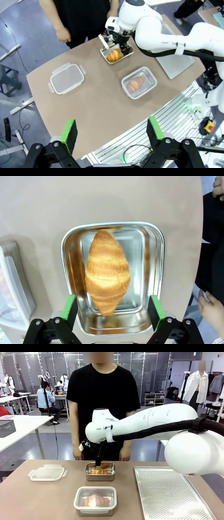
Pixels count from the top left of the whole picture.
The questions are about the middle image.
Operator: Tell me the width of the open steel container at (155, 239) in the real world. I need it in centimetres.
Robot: 13.1 centimetres
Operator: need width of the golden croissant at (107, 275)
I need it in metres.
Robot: 0.066 metres
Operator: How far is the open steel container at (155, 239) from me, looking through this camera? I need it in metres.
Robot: 0.161 metres
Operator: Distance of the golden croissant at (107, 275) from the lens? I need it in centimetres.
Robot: 16.5 centimetres
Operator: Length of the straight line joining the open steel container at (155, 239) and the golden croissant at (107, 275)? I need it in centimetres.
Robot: 8.0 centimetres
